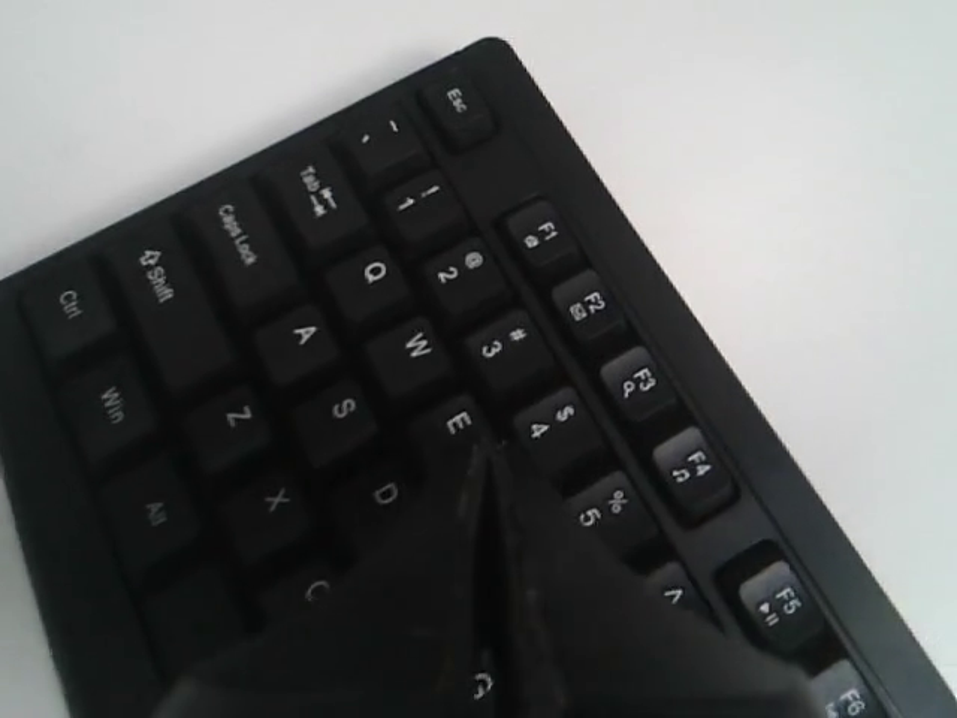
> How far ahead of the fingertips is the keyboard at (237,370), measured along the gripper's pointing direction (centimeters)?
4.0 cm
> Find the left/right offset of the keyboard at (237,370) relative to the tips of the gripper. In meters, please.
Left 0.051 m
